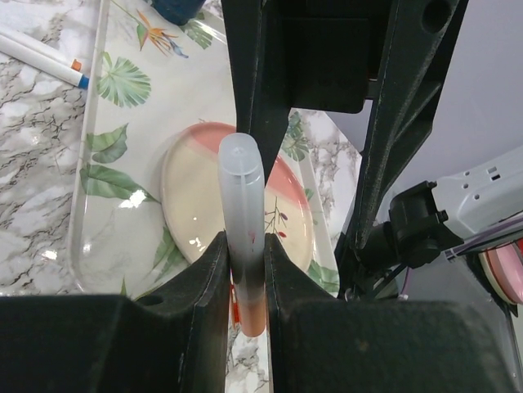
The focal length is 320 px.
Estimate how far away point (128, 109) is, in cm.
32.7
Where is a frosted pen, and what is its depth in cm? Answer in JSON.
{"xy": [240, 169], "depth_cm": 9.5}
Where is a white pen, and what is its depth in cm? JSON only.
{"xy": [19, 37], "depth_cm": 27.7}
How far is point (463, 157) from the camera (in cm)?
63.4
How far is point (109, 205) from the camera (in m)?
0.272
